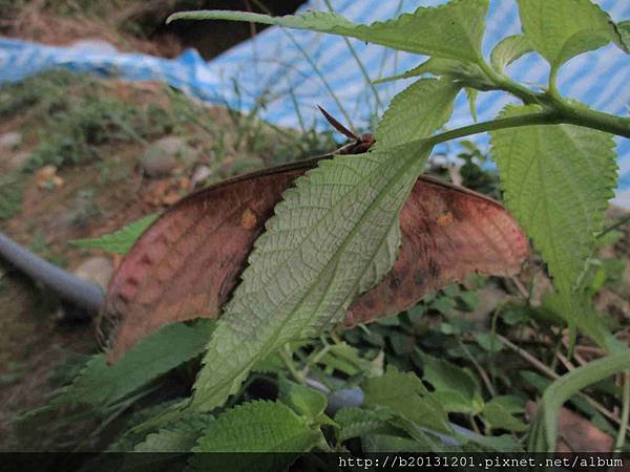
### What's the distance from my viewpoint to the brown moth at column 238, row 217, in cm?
~26.0 centimetres

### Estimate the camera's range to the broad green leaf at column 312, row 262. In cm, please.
~23.1 centimetres

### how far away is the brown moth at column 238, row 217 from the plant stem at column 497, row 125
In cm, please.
~8.1 centimetres

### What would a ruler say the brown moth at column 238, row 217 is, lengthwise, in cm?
~12.2 centimetres

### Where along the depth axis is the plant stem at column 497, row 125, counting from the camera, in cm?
~22.4 centimetres

